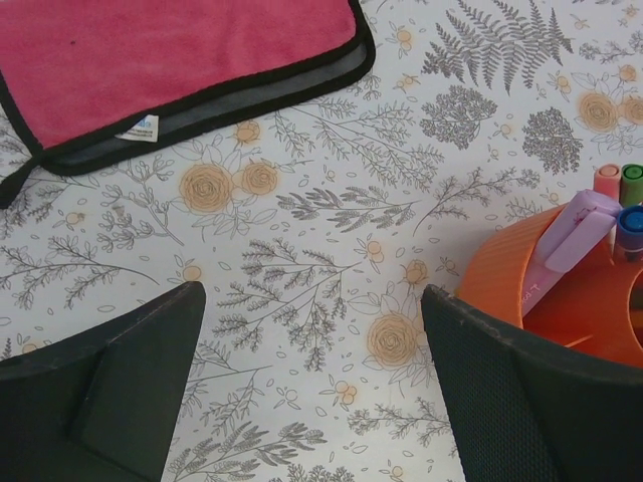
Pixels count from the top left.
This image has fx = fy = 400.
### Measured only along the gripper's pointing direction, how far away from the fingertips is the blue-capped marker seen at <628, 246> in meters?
That'd be 0.049 meters.

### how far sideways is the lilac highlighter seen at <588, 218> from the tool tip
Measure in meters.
0.137 meters to the right, approximately.

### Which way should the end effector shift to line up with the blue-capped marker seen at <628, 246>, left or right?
Right!

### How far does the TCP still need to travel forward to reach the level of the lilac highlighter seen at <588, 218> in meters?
Around 0.052 meters forward.

